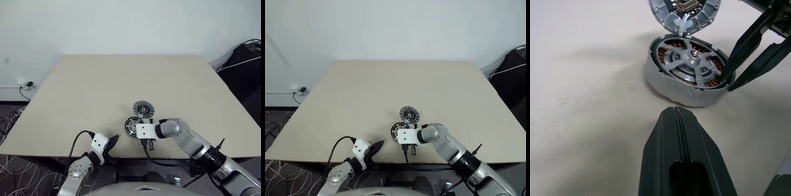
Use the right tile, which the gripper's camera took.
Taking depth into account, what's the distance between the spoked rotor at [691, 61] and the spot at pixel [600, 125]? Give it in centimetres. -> Estimated: 10.5 cm.
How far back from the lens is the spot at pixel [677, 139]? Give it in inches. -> 2.5 in from the camera.
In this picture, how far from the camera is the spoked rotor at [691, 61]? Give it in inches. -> Close to 6.5 in.
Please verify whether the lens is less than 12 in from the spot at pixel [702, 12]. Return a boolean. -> True
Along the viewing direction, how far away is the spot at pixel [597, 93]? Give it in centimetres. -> Its depth is about 15.9 cm.
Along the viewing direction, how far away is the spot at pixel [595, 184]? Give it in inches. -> It's about 3.9 in away.
